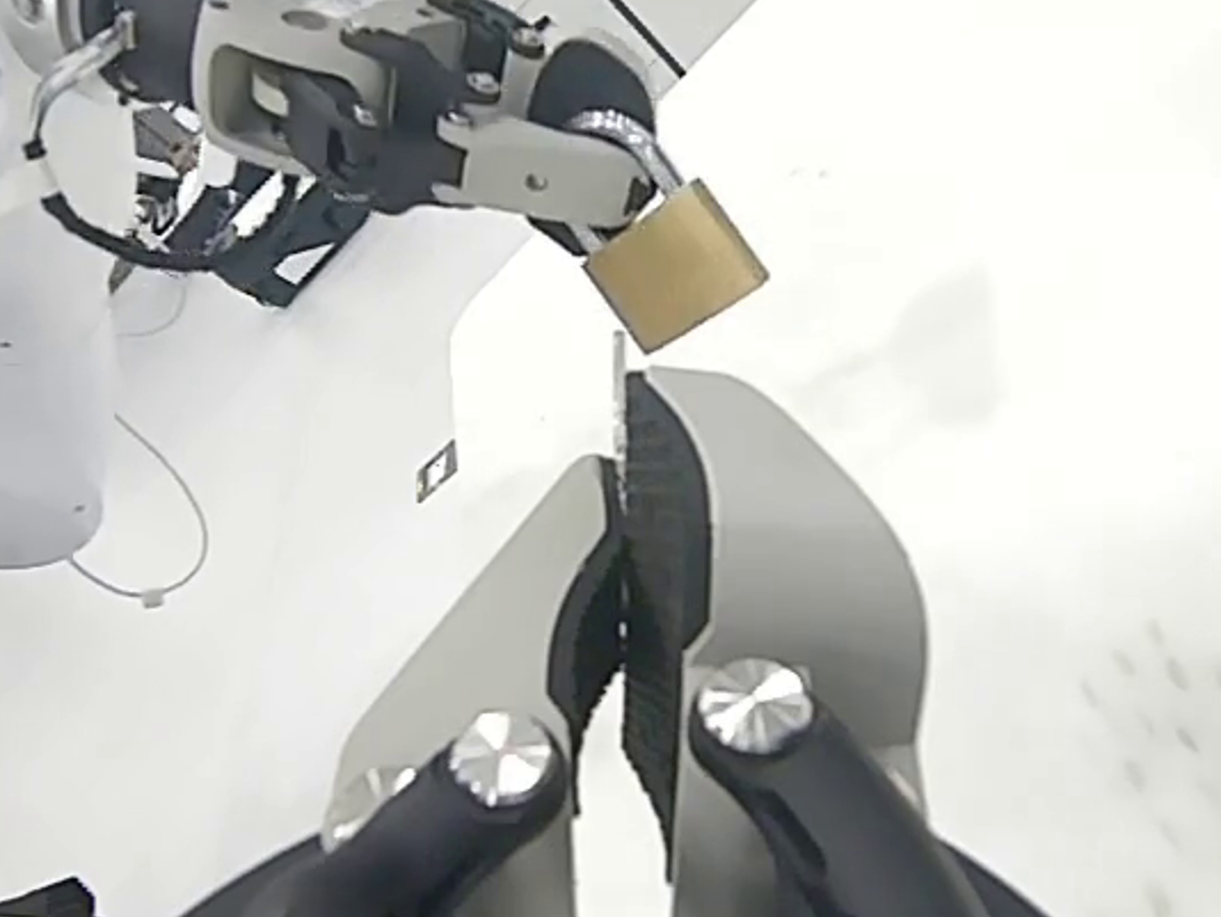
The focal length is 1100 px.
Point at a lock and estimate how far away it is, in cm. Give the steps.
Pixel: (680, 261)
Opposite edges: (612, 312), (734, 227)
Size in the image = √((734 − 612)² + (312 − 227)²) = 149 px
Physical size ≈ 3.8 cm
Distance from the camera = focal length × physical size / size in the image = 1100 × 3.8 / 149 = 28.1 cm
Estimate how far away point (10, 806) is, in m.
3.217
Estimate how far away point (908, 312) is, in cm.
38.9
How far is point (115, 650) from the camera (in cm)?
338.9
